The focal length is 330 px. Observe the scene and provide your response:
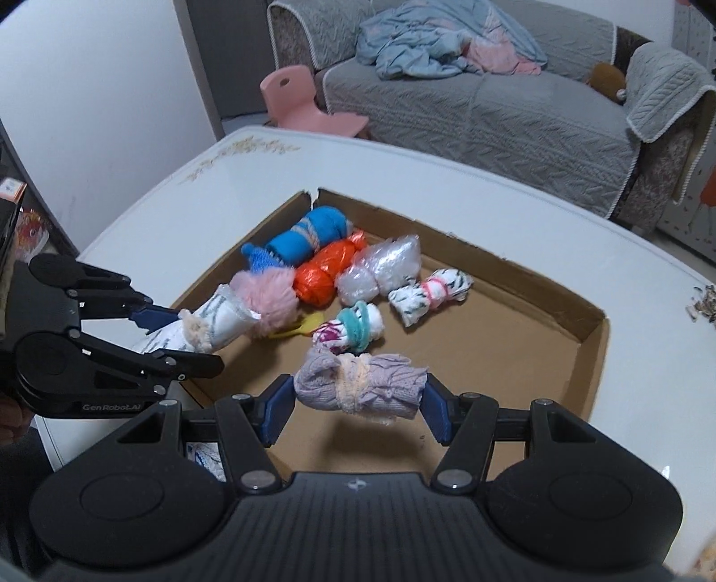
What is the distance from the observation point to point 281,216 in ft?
1.061

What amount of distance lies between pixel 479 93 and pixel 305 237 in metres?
0.942

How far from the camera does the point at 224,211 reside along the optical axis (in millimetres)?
422

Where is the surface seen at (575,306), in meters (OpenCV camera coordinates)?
(0.182, 0.000, 0.233)

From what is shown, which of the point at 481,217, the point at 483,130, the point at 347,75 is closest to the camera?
the point at 481,217

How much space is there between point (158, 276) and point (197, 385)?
0.195m

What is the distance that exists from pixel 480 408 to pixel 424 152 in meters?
1.188

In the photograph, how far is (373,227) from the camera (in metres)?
0.325

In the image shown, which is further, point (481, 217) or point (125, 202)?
point (125, 202)

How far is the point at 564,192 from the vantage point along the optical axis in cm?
90.6

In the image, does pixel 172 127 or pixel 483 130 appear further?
pixel 172 127

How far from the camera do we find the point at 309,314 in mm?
294

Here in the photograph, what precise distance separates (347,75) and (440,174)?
3.063 ft

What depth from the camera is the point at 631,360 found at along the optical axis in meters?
0.234

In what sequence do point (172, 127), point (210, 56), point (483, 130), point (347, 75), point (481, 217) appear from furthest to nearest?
point (210, 56)
point (172, 127)
point (347, 75)
point (483, 130)
point (481, 217)

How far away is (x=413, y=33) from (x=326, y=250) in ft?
3.818

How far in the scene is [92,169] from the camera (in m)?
0.904

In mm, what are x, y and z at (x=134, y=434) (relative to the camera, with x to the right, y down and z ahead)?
(-56, 33, 66)

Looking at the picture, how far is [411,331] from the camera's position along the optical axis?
276 millimetres

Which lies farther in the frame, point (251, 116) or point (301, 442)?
point (251, 116)

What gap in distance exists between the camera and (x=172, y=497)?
0.046 metres

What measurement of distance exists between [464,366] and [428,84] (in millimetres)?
1043

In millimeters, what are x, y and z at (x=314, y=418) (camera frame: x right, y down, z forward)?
(-32, 85, 241)
